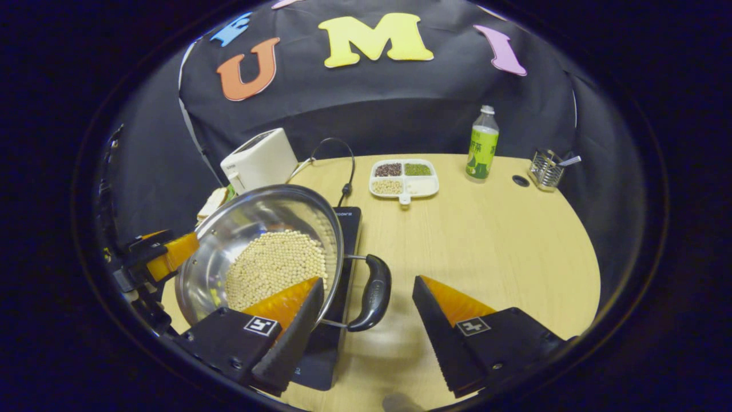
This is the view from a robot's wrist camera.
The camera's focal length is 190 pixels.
- The point at (x=433, y=197) — depth?
- 38.4 centimetres
- For the point at (x=350, y=213) and the point at (x=501, y=129), which is farther from the camera?
- the point at (x=501, y=129)
- For the point at (x=350, y=121) and the point at (x=343, y=83), whose distance to the camera is larger?
- the point at (x=350, y=121)
